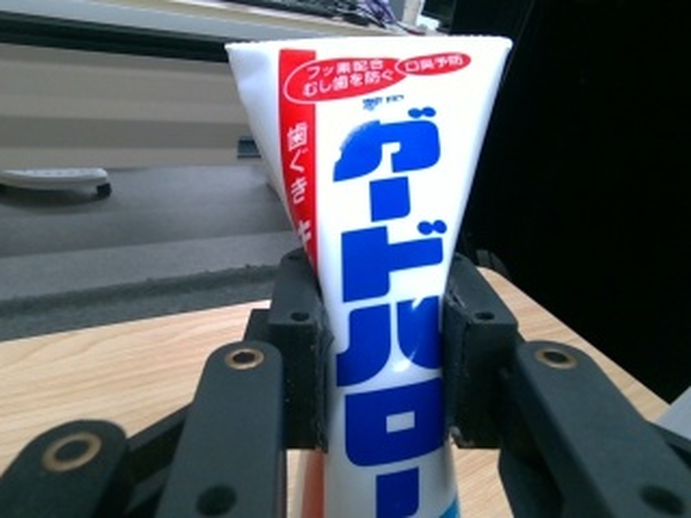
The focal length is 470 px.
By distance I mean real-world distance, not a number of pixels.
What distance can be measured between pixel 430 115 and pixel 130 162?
1.263 metres

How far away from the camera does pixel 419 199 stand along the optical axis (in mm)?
85

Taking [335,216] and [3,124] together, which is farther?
[3,124]

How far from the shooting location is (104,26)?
0.975 metres

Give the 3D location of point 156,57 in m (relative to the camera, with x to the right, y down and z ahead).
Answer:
(-0.446, -0.477, 1.080)

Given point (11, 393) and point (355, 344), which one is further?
point (11, 393)

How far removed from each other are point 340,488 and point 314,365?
0.087ft

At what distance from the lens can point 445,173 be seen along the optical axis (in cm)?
8.7

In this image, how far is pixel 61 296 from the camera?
1150 millimetres

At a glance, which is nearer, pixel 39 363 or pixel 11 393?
pixel 11 393

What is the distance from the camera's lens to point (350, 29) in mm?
1335

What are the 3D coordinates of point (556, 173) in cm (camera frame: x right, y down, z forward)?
(51.1, -20.8, 116.4)

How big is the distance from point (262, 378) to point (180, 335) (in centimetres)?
31.0

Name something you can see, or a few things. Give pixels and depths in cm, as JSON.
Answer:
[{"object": "toothpaste tube", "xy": [383, 249], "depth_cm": 8.5}]

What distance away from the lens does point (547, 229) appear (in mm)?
1210

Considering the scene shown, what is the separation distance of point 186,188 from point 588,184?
1.363 meters

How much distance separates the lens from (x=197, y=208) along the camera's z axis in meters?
1.685

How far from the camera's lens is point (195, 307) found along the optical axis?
122.5cm
